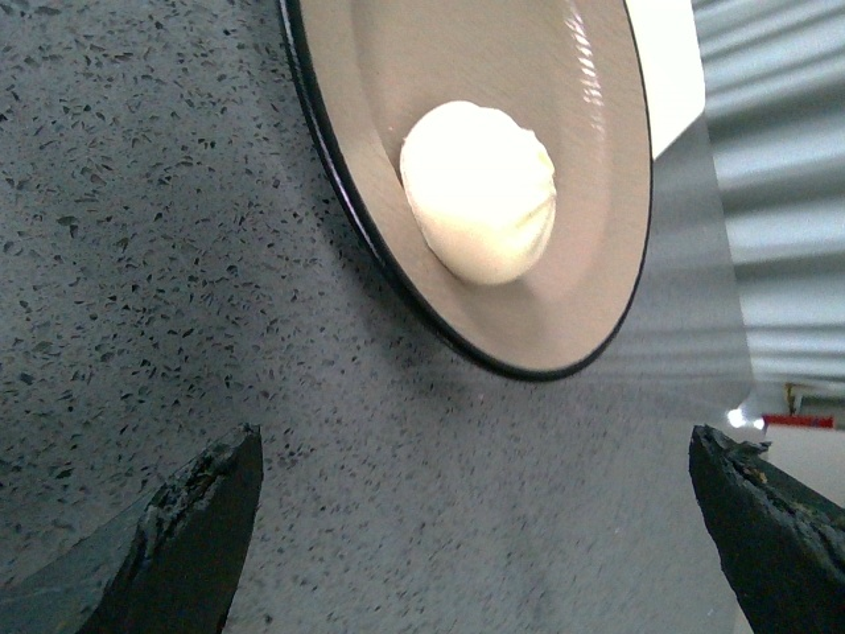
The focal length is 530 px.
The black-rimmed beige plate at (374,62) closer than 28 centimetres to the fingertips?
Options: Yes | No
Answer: Yes
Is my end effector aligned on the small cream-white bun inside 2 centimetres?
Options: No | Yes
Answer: No
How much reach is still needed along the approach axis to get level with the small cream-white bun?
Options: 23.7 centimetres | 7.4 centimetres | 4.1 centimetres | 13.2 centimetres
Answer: 7.4 centimetres
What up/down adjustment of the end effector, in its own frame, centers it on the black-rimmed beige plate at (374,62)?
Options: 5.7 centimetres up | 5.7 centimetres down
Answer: 5.7 centimetres up
